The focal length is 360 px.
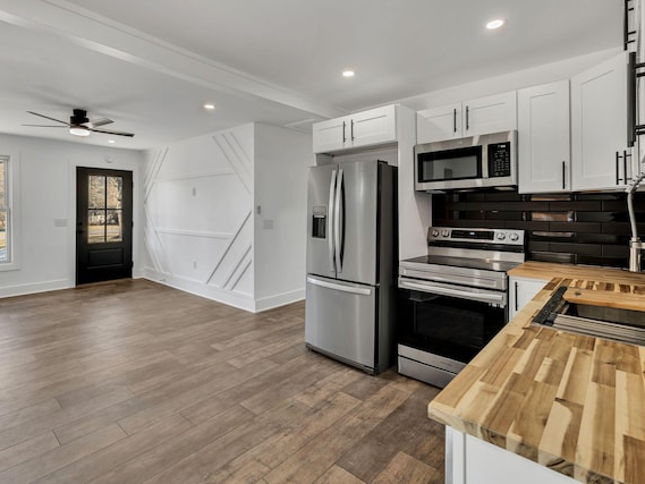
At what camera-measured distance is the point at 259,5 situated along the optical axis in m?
2.23

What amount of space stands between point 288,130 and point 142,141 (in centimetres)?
270

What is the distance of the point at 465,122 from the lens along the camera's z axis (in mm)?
2977

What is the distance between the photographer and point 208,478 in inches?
71.3

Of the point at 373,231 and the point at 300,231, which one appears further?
the point at 300,231

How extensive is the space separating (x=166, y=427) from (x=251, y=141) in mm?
3561

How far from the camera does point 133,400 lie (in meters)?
2.54

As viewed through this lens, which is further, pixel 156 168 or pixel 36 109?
pixel 156 168

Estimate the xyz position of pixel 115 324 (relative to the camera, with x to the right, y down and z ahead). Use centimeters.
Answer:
(-248, 99, 421)

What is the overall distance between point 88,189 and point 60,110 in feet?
8.44

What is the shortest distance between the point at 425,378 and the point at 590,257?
1.52m

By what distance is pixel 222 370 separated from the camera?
3059 millimetres

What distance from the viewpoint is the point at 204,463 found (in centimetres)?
193

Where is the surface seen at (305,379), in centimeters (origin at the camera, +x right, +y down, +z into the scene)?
(-14, 111, 292)

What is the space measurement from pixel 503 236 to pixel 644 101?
1.89 meters

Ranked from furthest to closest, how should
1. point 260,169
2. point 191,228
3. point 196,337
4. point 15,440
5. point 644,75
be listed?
point 191,228 > point 260,169 > point 196,337 > point 15,440 > point 644,75

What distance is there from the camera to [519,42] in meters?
2.74

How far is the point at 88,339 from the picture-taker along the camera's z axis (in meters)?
3.71

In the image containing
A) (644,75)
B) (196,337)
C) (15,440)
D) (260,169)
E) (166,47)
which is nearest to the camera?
(644,75)

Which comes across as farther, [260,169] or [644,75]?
[260,169]

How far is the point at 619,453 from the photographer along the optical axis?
2.06ft

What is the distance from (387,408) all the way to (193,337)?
2.28 metres

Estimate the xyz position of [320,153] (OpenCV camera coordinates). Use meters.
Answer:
(-0.03, -0.88, 3.59)
